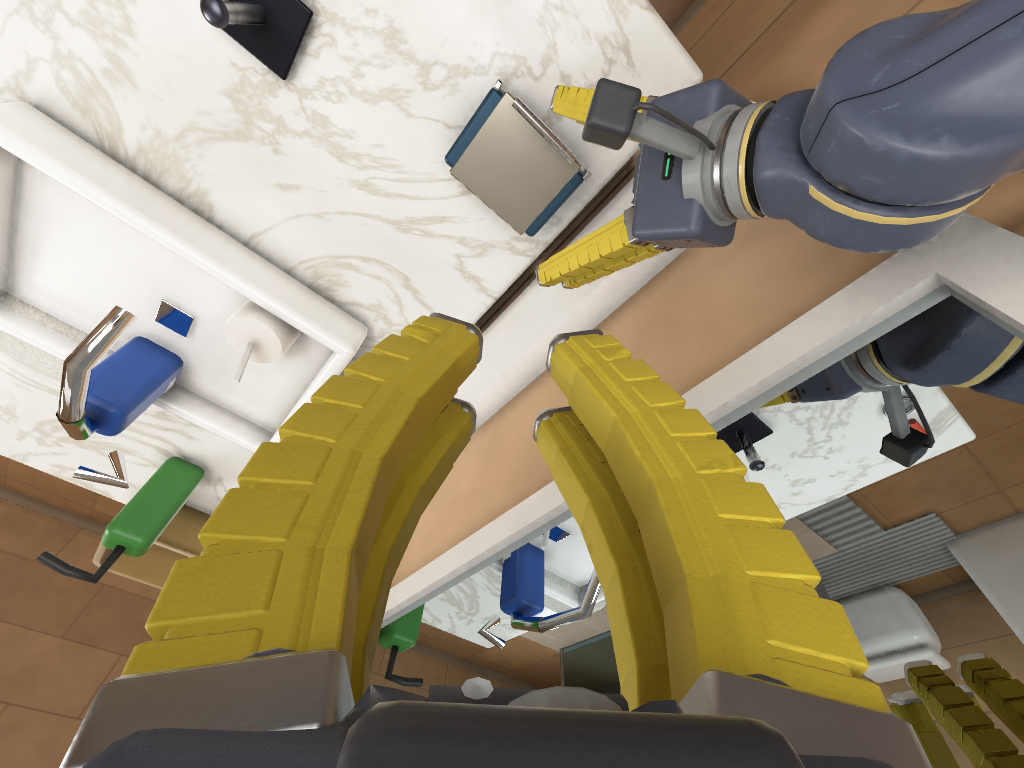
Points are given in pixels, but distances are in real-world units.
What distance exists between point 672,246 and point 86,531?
12.389 ft

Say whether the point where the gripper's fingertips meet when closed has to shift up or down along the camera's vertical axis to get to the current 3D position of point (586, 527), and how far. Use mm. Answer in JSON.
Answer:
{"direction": "down", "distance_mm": 39}

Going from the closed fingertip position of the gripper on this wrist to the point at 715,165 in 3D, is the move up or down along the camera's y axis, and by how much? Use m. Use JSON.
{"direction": "up", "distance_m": 0.128}

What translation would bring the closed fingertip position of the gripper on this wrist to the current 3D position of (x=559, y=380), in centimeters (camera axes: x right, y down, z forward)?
(1.5, -0.2, -1.5)

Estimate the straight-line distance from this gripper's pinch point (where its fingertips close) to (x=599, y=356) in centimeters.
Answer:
3.5

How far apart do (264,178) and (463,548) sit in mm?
609

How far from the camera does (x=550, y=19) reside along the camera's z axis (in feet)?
1.709

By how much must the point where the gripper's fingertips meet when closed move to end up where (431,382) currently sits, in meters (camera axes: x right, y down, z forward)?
(-0.019, -0.002, -0.040)

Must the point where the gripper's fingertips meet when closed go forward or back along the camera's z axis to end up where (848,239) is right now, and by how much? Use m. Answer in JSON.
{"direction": "forward", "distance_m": 0.075}

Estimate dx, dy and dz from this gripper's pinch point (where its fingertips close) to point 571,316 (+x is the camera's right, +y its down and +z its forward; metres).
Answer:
(0.075, -0.085, 0.396)

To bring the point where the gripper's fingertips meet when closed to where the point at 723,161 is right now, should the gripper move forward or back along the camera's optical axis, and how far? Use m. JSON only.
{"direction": "forward", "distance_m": 0.101}

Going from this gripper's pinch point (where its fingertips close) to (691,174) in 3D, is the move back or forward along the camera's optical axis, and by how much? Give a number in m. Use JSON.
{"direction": "forward", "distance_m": 0.114}

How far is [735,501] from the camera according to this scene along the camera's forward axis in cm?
8.3

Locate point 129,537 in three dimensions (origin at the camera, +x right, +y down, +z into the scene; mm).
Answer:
(-804, 323, 918)

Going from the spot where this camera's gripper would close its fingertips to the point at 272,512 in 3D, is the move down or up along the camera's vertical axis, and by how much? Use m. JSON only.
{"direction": "down", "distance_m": 0.019}

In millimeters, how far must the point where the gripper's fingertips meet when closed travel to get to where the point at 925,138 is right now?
196

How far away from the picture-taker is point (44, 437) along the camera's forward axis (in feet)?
3.481

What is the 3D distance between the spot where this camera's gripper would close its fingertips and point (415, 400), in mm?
51

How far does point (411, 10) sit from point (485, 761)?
0.694 meters

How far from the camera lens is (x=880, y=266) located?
259mm
